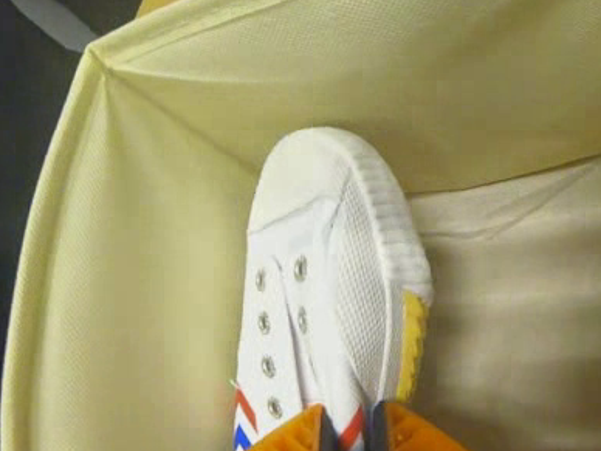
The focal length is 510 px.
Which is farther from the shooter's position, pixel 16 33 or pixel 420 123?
pixel 16 33

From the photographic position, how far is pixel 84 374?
139 millimetres

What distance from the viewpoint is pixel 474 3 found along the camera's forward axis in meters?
0.127

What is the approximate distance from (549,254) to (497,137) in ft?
0.234

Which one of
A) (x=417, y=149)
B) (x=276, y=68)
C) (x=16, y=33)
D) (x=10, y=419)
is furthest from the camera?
(x=16, y=33)

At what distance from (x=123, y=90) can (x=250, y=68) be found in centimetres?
4.8

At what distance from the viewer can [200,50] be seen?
156 mm

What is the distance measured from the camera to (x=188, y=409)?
173 millimetres

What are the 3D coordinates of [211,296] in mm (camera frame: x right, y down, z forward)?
(-36, 33, 200)

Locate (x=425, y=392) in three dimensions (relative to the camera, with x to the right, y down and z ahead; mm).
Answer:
(61, 97, 239)

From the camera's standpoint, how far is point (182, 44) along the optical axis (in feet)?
0.504

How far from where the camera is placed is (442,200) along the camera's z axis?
25.5cm

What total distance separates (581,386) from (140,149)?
0.721 feet

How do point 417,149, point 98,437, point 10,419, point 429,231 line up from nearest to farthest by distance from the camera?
point 10,419 < point 98,437 < point 417,149 < point 429,231

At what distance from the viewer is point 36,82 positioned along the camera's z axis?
0.744m

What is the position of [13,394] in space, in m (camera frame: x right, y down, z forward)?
(-0.080, 0.053, 0.117)

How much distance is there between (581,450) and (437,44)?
20.9 centimetres

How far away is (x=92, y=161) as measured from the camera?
157 millimetres

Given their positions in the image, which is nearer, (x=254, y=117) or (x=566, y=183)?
(x=254, y=117)

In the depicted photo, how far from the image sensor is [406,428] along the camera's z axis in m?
0.117

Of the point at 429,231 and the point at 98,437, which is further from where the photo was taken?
the point at 429,231

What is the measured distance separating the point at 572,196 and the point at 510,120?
0.066 m

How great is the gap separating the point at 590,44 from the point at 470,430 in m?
0.203
